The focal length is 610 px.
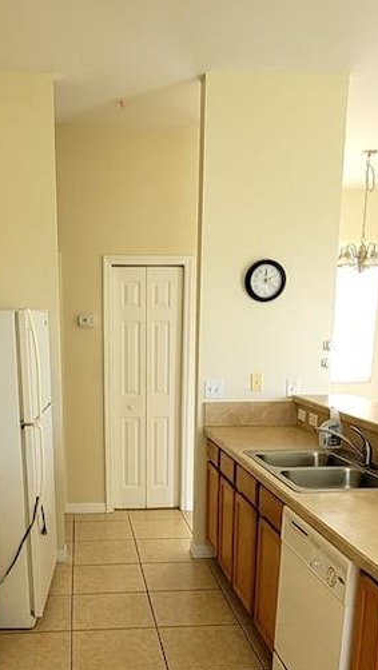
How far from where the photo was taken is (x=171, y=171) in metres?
5.07

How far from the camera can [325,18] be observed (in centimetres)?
335

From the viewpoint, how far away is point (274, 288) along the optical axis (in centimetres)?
404

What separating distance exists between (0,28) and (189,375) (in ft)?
9.11

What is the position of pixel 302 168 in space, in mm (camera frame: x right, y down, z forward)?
(654, -938, 4063)

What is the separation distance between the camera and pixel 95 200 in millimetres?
4933

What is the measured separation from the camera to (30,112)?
3.74 m

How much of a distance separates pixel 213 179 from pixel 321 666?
2.86 meters

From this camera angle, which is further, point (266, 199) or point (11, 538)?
point (266, 199)

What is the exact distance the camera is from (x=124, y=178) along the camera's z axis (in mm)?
4980

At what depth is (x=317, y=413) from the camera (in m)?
3.72

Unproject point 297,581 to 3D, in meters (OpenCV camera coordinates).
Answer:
(0.42, 0.95, 2.24)

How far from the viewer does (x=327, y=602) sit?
1973 mm

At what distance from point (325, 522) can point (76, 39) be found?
2.67 meters

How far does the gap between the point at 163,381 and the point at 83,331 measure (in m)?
0.78

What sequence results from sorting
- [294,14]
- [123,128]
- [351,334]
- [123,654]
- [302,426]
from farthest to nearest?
[351,334], [123,128], [302,426], [294,14], [123,654]

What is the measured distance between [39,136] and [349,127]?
104 inches

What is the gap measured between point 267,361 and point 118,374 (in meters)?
1.43

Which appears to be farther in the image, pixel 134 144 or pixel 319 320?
pixel 134 144

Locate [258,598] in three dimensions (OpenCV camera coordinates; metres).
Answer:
(0.34, 1.27, 2.78)

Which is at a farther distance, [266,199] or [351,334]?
[351,334]

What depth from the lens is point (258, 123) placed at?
4019 mm

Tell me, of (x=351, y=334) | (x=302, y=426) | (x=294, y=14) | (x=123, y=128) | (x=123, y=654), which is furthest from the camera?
(x=351, y=334)
